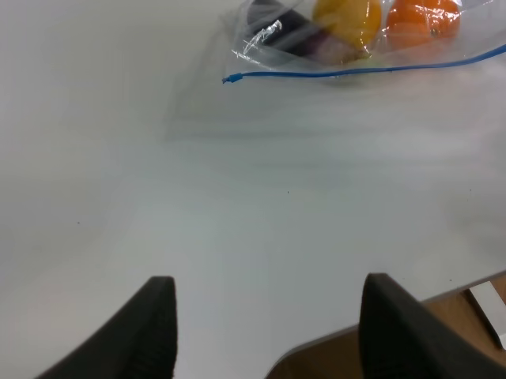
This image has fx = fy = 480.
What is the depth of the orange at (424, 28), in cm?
55.4
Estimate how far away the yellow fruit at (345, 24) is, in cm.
51.9
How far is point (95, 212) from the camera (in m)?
0.425
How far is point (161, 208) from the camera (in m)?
0.433
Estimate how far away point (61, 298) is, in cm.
38.0
